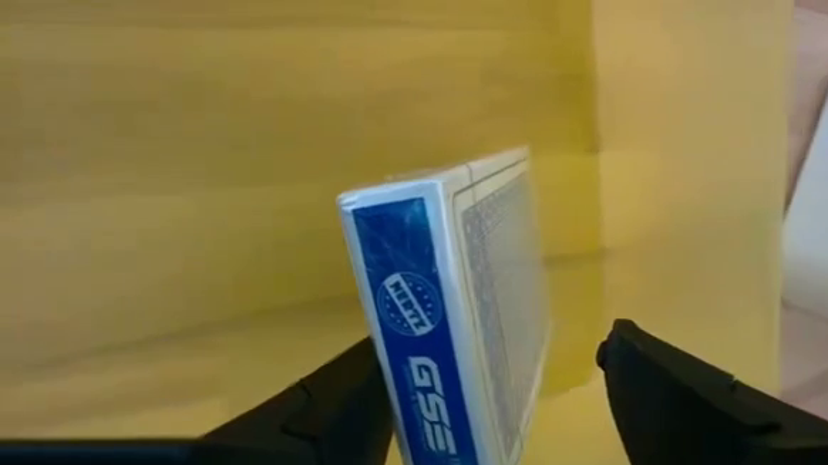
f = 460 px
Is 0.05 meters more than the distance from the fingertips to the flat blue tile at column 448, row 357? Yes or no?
Yes

